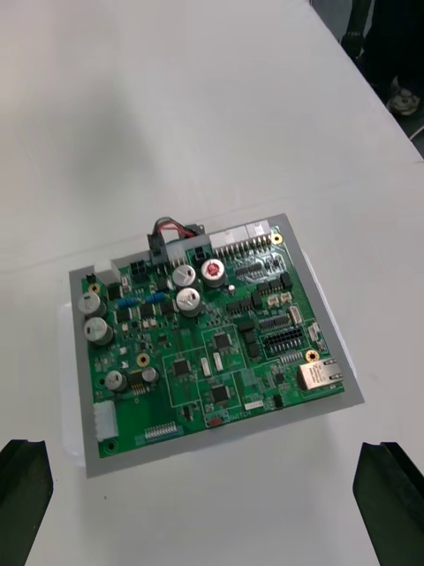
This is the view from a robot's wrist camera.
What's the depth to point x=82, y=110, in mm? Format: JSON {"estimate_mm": 615}
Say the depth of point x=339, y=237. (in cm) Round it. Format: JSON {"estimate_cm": 44}
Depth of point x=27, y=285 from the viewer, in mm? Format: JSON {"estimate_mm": 464}
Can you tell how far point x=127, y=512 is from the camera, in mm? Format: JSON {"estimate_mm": 338}
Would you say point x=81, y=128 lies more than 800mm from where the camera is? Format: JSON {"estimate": false}
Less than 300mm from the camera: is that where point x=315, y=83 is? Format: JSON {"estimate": false}
